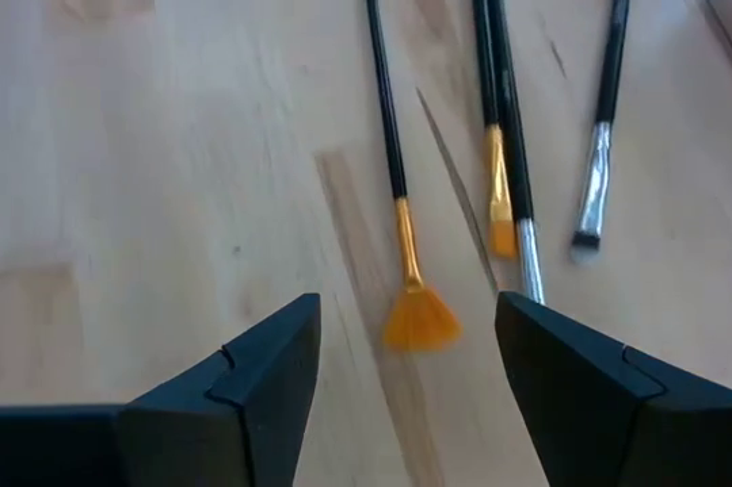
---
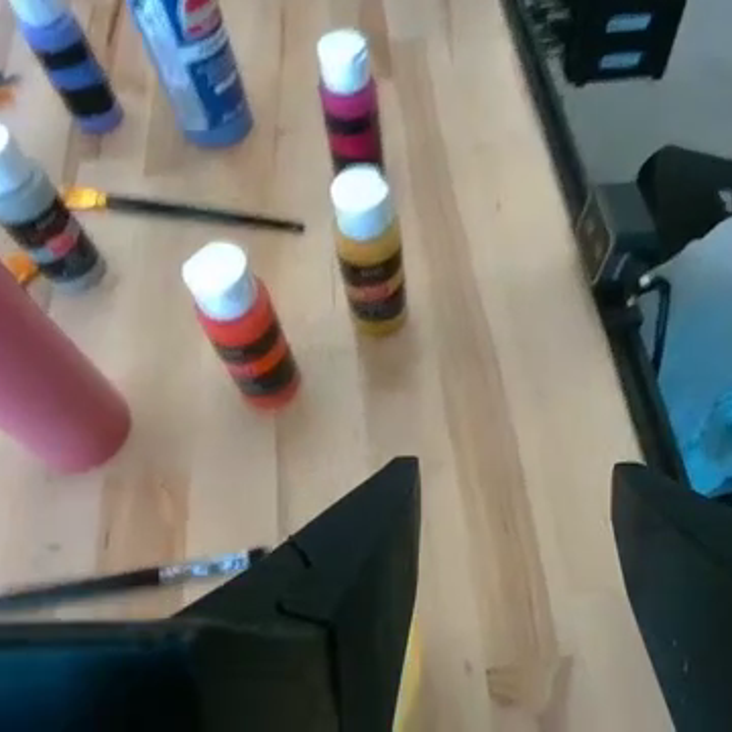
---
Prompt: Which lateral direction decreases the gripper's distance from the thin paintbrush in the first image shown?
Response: Right

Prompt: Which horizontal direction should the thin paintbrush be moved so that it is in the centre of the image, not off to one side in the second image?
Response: Right

